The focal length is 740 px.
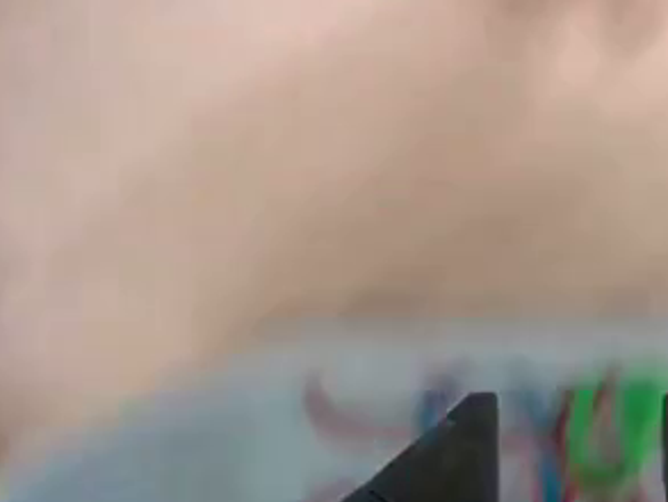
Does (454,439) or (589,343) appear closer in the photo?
(454,439)

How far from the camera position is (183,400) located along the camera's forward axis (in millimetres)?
204

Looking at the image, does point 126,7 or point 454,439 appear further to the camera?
point 126,7

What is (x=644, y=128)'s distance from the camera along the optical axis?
180 millimetres

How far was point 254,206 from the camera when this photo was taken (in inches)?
7.63

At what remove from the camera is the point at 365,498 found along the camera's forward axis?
0.234ft

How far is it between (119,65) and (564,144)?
0.358ft

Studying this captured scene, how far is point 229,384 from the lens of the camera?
20.2 cm

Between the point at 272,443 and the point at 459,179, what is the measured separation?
0.284ft

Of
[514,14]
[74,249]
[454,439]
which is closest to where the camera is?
[454,439]

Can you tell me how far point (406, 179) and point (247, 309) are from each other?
53 mm

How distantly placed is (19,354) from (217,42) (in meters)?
0.094

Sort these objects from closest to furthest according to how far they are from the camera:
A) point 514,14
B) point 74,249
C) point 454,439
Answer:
point 454,439, point 514,14, point 74,249

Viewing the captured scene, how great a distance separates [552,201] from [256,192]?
0.246ft

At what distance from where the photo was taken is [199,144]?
193 millimetres

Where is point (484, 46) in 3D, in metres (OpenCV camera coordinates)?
(0.037, -0.050, 0.181)

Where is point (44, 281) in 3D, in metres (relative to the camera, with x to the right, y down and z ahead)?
(-0.070, 0.008, 0.202)

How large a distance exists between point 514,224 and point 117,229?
0.326 feet

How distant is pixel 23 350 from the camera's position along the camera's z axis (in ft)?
0.676

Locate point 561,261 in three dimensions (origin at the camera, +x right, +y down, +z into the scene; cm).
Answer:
(6.0, 0.2, 18.7)

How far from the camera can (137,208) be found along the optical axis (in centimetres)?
19.7

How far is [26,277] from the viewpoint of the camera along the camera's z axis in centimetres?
20.3

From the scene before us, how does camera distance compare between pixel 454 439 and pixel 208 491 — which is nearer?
pixel 454 439
